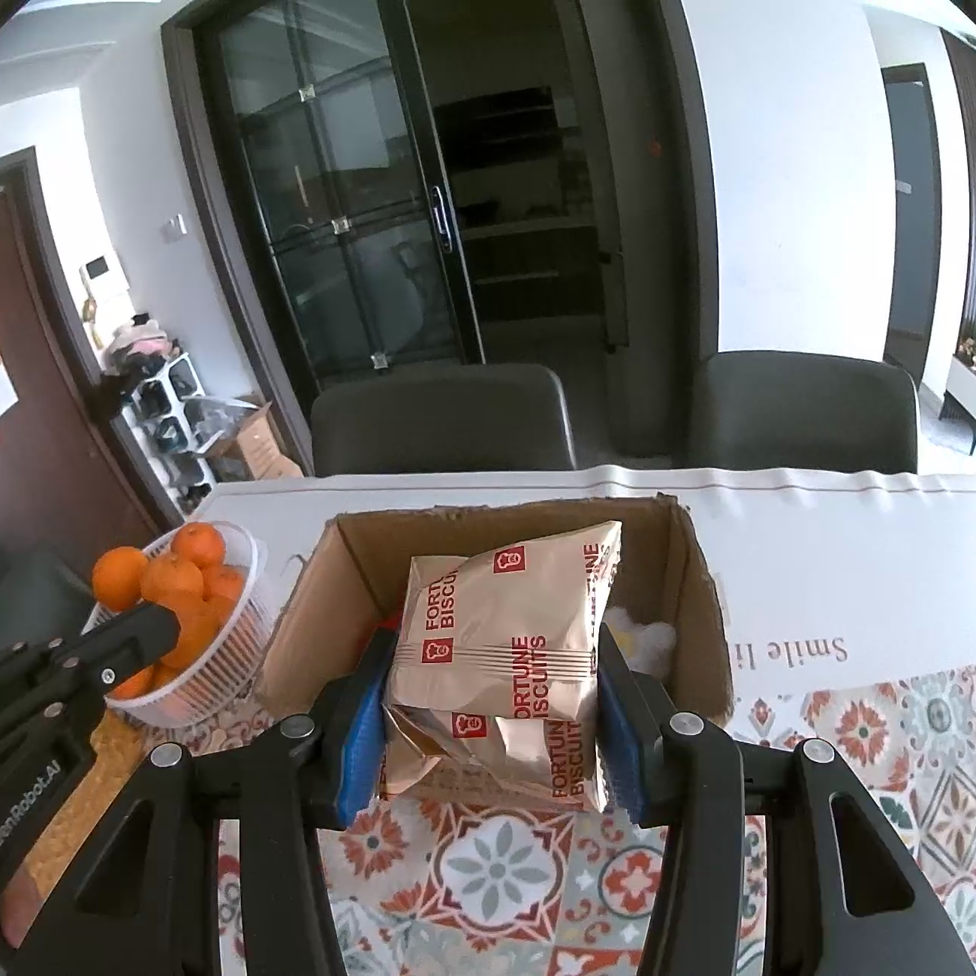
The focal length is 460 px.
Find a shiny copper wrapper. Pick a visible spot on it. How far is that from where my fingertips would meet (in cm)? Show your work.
Where the fingertips would meet: at (492, 644), depth ≈ 12.9 cm
Shiny copper wrapper: at (492, 682), depth ≈ 8.9 cm
Ahead = object depth - fingertip depth = 8.9 - 12.9 = -4.0 cm
Right of the fingertips ≈ 0.0 cm
Down from the fingertips ≈ -0.3 cm
Straight-line distance = √(ahead² + right² + down²) = √((-4.0)² + 0.0² + (-0.3)²) = 4.0 cm
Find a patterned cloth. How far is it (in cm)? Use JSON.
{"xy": [501, 913], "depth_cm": 21.9}
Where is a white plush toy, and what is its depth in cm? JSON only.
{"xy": [646, 645], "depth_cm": 27.3}
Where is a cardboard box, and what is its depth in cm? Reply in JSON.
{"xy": [350, 584], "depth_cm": 32.9}
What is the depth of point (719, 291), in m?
1.052
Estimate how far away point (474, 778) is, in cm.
22.6
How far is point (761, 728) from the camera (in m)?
0.279
